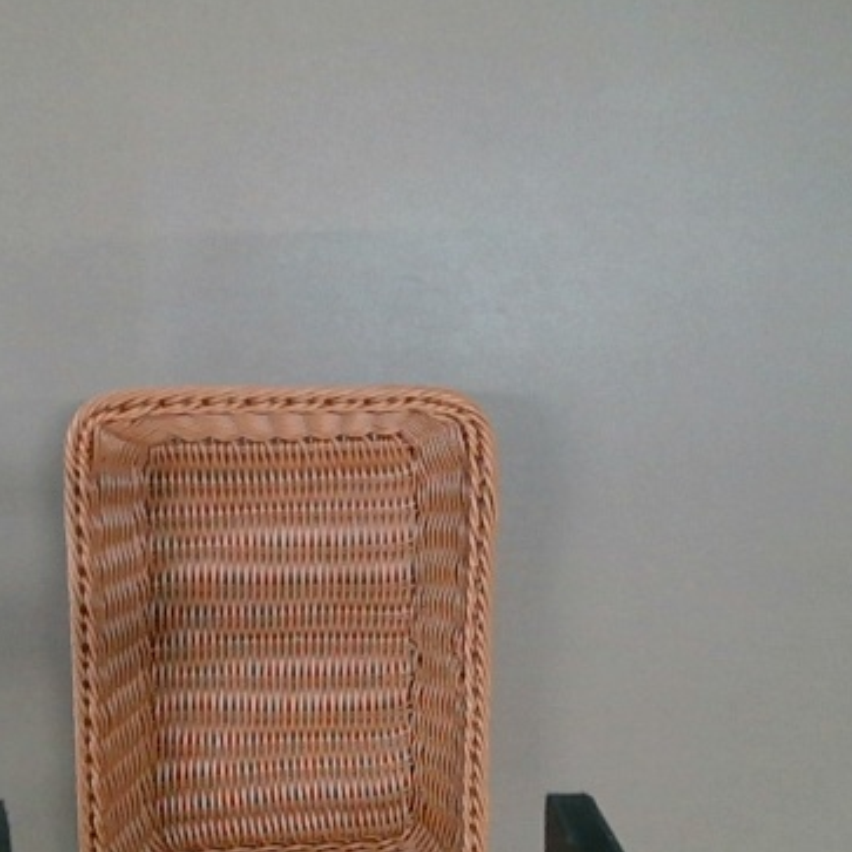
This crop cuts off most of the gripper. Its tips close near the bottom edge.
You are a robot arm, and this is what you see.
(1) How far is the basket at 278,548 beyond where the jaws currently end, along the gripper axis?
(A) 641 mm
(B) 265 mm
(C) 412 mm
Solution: (C)
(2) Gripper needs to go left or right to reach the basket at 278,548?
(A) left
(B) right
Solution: (A)
